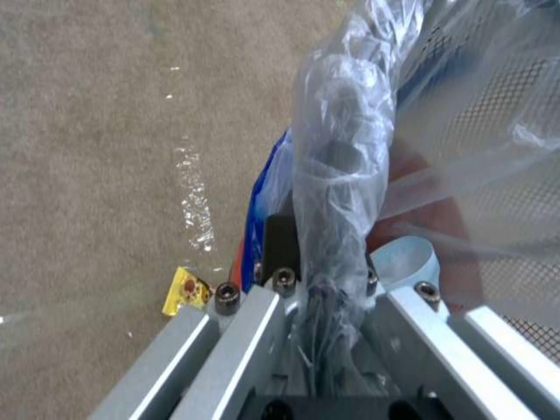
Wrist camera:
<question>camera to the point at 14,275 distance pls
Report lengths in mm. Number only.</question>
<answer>364</answer>
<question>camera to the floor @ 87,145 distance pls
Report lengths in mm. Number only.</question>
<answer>454</answer>
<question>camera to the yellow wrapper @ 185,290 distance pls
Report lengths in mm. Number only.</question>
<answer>425</answer>
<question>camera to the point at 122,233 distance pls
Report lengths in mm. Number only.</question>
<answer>429</answer>
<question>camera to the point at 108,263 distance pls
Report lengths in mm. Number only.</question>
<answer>408</answer>
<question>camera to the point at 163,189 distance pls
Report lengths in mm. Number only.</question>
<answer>476</answer>
